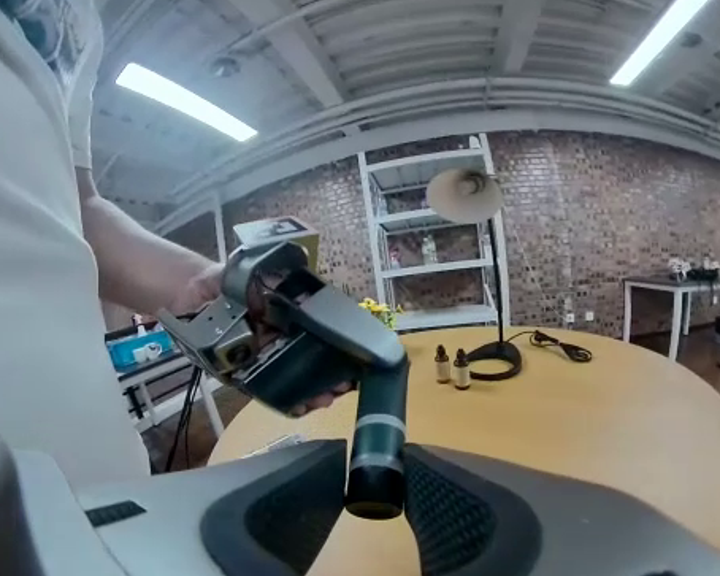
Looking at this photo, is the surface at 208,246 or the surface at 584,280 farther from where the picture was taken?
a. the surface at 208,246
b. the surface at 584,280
a
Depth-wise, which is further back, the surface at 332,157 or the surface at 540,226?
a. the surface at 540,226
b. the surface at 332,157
b
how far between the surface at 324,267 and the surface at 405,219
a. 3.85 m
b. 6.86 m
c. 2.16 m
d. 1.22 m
d
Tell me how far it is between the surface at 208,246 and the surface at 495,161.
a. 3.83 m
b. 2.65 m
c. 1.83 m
a
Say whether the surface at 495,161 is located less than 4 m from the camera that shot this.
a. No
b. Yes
b
